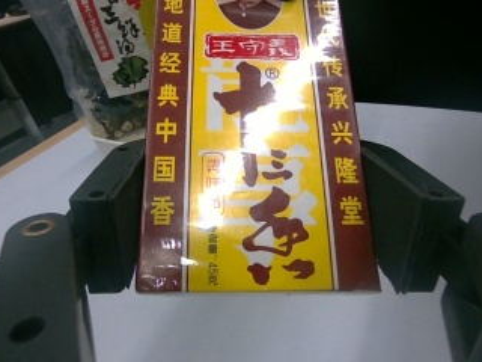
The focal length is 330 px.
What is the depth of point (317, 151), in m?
0.080
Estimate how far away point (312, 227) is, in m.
0.074
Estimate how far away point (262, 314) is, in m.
0.210
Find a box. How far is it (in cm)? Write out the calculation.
Pixel: (256, 225)
Endpoints: (146, 146), (359, 146)
Size in pixels = 359 − 146 = 213 px
Physical size ≈ 5.2 cm
Distance from the camera = focal length × physical size / size in pixels = 330 × 5.2 / 213 = 8.1 cm
